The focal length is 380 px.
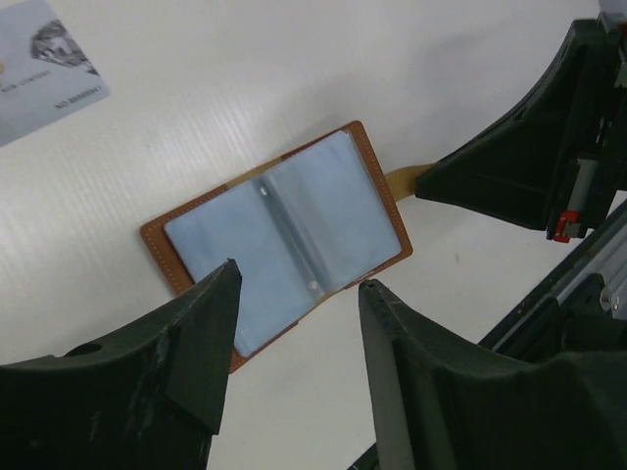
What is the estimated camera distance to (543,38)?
426 millimetres

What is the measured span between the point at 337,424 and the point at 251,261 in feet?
0.46

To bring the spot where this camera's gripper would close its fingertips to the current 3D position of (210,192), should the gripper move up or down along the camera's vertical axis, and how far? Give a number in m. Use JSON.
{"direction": "up", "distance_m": 0.048}

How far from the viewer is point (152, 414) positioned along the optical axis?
0.225 feet

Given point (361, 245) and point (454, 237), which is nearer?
point (361, 245)

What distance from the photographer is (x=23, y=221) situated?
0.617 ft

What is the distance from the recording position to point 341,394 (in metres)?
0.28

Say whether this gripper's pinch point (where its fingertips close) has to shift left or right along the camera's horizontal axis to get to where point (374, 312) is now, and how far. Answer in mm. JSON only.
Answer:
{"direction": "right", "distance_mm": 23}

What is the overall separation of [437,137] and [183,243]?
0.24 metres

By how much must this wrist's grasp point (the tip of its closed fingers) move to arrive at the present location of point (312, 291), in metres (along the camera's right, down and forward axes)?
(0.004, 0.016, 0.113)

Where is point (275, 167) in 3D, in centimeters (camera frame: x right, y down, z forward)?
(-2.6, -4.6, 24.7)

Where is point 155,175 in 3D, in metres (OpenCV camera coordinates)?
(-0.092, -0.037, 0.220)

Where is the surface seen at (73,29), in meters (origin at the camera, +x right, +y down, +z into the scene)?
(-0.127, -0.111, 0.200)

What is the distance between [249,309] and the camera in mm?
240

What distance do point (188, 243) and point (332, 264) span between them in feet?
0.33

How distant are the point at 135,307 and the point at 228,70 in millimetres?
155

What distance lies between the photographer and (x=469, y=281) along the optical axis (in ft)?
1.18

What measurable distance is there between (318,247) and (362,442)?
0.16m

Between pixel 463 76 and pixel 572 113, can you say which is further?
pixel 463 76

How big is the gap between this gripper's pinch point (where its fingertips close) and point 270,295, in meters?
0.10

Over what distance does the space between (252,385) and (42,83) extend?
0.678ft

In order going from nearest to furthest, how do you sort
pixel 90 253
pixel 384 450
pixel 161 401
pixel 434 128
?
pixel 161 401 → pixel 384 450 → pixel 90 253 → pixel 434 128

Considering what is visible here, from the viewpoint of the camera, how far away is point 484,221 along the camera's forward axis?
370 millimetres

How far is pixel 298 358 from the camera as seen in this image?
0.870ft

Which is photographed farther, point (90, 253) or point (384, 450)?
point (90, 253)

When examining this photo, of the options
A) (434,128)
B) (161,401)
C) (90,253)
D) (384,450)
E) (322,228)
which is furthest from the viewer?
(434,128)

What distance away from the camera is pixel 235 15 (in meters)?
0.24
